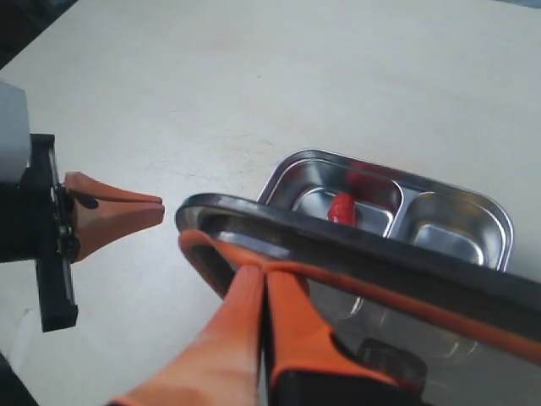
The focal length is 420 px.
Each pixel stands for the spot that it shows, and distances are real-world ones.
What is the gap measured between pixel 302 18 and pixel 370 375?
0.64 metres

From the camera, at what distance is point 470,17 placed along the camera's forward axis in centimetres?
54.3

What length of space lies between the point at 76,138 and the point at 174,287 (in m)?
0.31

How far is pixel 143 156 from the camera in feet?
1.89

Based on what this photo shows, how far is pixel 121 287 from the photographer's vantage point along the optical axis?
1.578 feet

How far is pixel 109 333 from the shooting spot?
1.496 feet

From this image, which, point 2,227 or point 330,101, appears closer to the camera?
point 2,227

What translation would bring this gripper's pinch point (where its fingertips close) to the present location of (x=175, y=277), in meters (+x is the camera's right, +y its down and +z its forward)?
(-0.108, 0.059, 0.349)

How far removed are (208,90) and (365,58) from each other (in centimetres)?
22.6

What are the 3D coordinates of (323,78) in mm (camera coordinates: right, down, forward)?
(68, -159, 559)

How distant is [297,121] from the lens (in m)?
0.53

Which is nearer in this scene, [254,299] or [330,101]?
[254,299]

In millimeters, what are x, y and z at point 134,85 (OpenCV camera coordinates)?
(-218, -176, 657)

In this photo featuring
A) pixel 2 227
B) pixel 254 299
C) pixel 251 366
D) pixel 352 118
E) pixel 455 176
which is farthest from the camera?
pixel 352 118

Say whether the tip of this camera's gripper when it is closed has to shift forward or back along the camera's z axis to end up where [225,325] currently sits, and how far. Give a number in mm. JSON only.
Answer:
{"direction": "back", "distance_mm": 36}

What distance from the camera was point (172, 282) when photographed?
0.47 meters

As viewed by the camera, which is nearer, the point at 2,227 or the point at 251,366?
the point at 251,366

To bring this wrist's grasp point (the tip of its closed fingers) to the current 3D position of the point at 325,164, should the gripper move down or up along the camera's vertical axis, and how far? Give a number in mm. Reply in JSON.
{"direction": "up", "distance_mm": 65}

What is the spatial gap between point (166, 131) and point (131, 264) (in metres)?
0.20

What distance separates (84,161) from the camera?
0.60m

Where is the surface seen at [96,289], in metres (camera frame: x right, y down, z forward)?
(-0.204, 0.108, 0.488)

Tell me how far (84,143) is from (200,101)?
0.19 m

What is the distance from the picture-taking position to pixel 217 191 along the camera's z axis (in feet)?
1.68

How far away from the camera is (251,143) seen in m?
0.54

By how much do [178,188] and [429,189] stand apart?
302mm

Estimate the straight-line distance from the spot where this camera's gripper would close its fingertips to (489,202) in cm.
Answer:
29.8

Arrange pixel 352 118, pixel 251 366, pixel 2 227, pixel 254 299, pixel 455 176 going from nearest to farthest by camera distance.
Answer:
1. pixel 251 366
2. pixel 254 299
3. pixel 2 227
4. pixel 455 176
5. pixel 352 118
